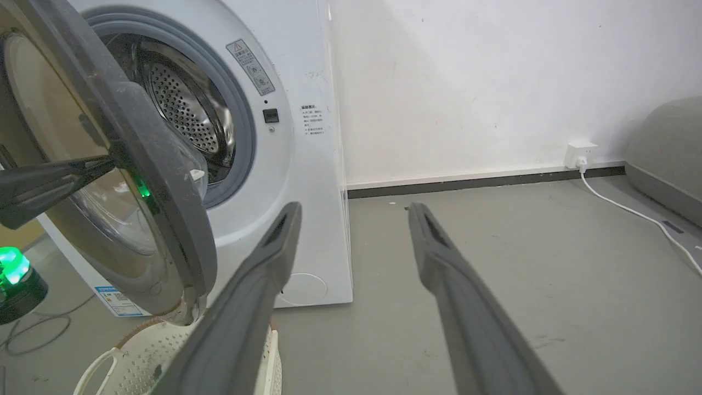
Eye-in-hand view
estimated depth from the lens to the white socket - 98.1 cm
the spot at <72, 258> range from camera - 54.3 cm
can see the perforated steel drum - true
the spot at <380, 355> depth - 56.0 cm
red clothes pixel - can't see any red clothes
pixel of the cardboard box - no cardboard box visible
